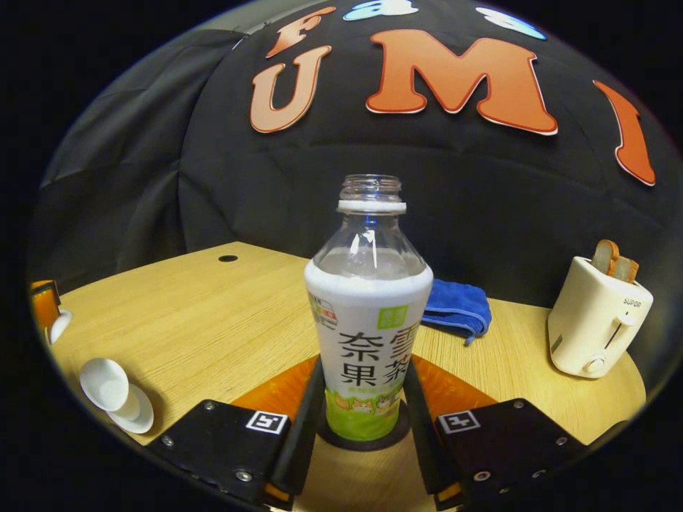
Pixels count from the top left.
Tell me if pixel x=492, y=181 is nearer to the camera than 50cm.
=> Yes
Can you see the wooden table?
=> Yes
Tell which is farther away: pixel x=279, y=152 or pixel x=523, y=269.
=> pixel x=279, y=152
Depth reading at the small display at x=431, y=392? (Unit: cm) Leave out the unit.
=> Not in frame
